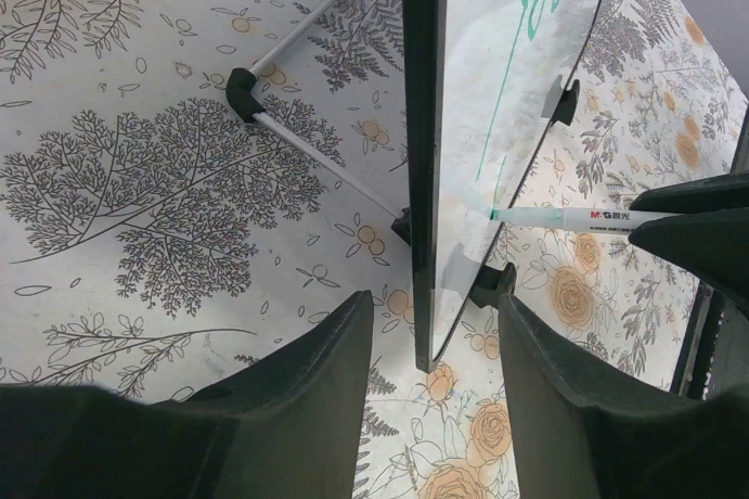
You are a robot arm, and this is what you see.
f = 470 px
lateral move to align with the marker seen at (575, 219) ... right 55 millimeters
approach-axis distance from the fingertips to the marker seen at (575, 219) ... 48 millimeters
